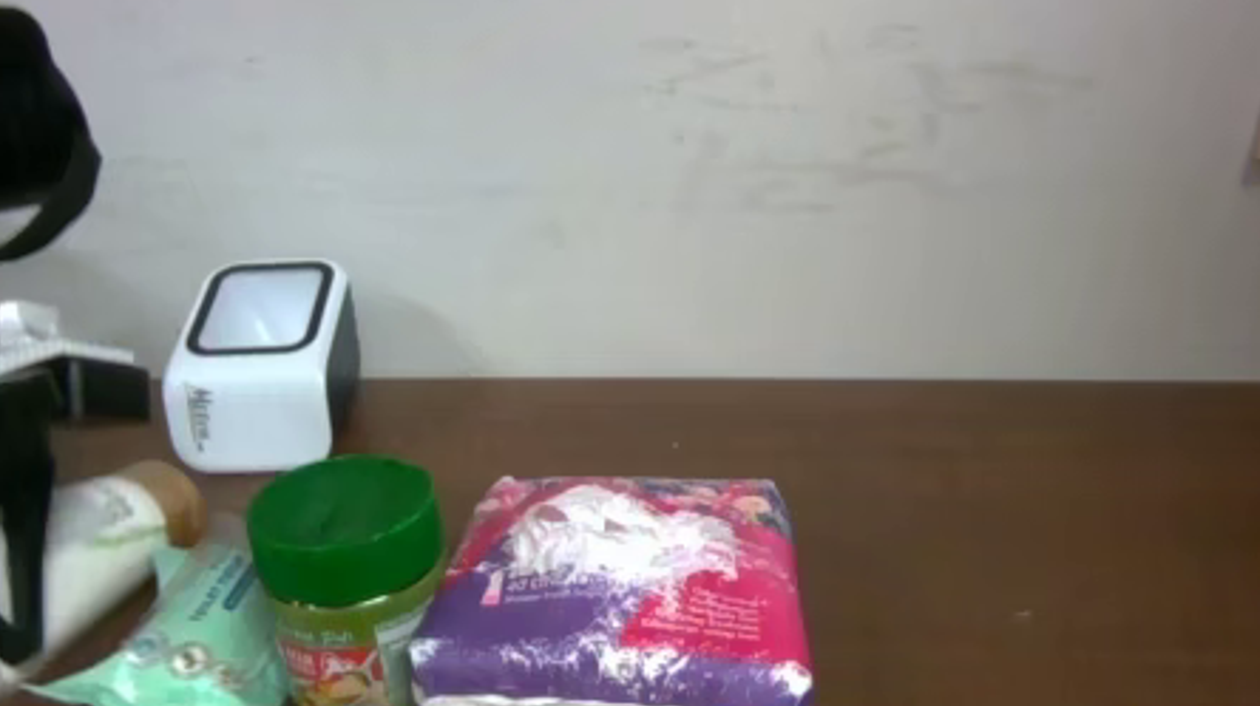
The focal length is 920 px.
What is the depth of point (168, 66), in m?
0.552
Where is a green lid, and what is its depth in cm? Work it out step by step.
Position in the image: (344, 528)
Edge pixels: (254, 548), (438, 512)
Span in pixels = sqrt((438 - 254)**2 + (548 - 512)**2) = 187 px
True span ~ 6.1 cm
Depth = focal length * true span / span in pixels = 920 * 6.1 / 187 = 30.0 cm
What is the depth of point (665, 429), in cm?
56.3
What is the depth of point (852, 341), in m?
0.615
